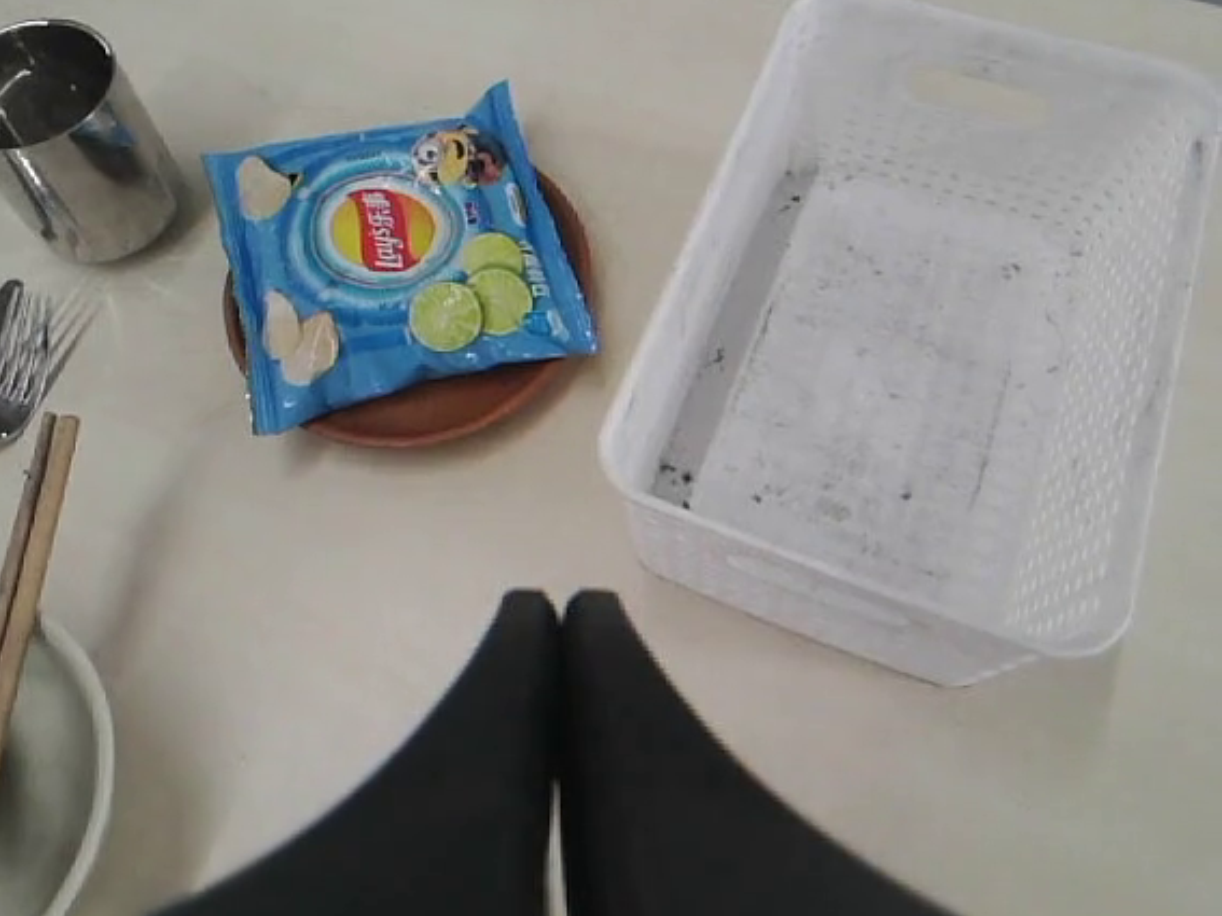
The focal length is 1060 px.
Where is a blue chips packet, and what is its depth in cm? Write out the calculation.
Pixel: (395, 255)
Endpoints: (235, 295), (549, 218)
Size in the image = √((549 − 235)² + (295 − 218)²) = 323 px
True size ≈ 12.5 cm
Depth = focal length × true size ÷ size in the image = 1060 × 12.5 ÷ 323 = 41.0 cm
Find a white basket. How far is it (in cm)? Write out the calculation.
Pixel: (884, 432)
Endpoints: (838, 645), (985, 22)
Size in the image = √((985 − 838)² + (645 − 22)²) = 640 px
True size ≈ 22.4 cm
Depth = focal length × true size ÷ size in the image = 1060 × 22.4 ÷ 640 = 37.1 cm
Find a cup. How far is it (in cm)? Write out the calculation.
Pixel: (42, 104)
Endpoints: (3, 192), (131, 89)
Size in the image = √((131 − 3)² + (192 − 89)²) = 164 px
True size ≈ 6.3 cm
Depth = focal length × true size ÷ size in the image = 1060 × 6.3 ÷ 164 = 40.7 cm
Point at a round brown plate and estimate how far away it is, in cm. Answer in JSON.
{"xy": [442, 410], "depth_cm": 41.0}
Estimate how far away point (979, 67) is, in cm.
39.1
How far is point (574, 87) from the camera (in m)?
0.49
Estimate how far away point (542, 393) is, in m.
0.42
